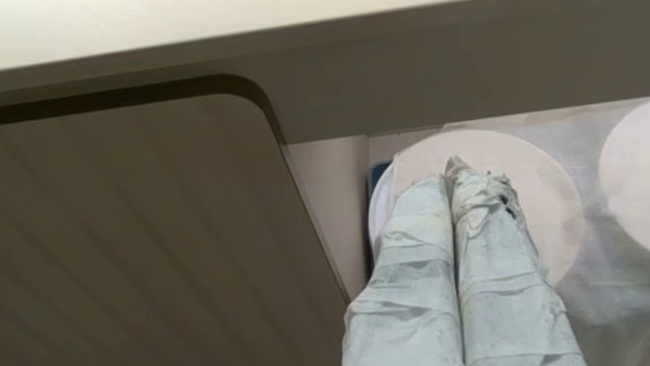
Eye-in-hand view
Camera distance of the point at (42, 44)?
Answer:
39.8 cm
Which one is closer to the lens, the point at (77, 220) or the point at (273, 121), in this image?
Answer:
the point at (273, 121)
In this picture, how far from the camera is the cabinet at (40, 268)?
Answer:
56.6 cm
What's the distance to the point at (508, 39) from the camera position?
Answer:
36.9 cm
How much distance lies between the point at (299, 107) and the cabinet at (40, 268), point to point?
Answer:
28.2 cm
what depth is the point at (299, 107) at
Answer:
42.9 cm
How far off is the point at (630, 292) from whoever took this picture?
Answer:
68.9 cm
